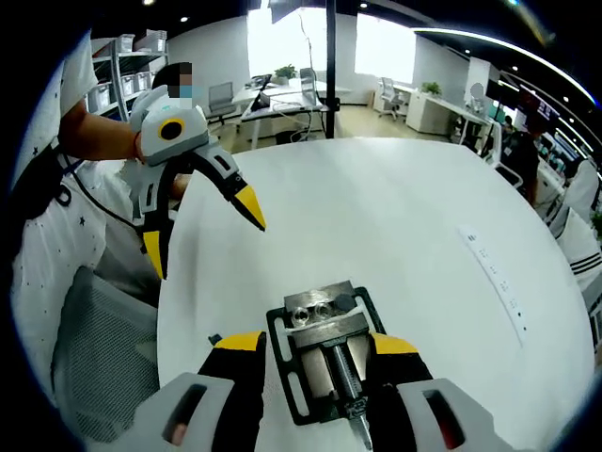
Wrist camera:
Q1. Which of the two, the surface at (219, 147) or the surface at (333, 115), is further from the camera? Reply in plain English.
A1. Of the surface at (219, 147) and the surface at (333, 115), the one sitting further away is the surface at (333, 115).

Q2. Between the surface at (398, 321) and the surface at (146, 276), which is further from where the shot was taken? Reply in plain English.
A2. Comparing the surface at (146, 276) with the surface at (398, 321), the object at greater depth is the surface at (146, 276).

Q3. At what distance from the camera does the surface at (229, 274) appear? Reply in plain English.
A3. The surface at (229, 274) has a depth from the camera of 0.284 m.

Q4. How much distance separates the camera from the surface at (269, 178)? Reply in plain English.
A4. The surface at (269, 178) sits 0.445 m from the camera.

Q5. Report the depth value at the surface at (418, 258). Reply in plain English.
A5. The surface at (418, 258) has a depth from the camera of 0.288 m.

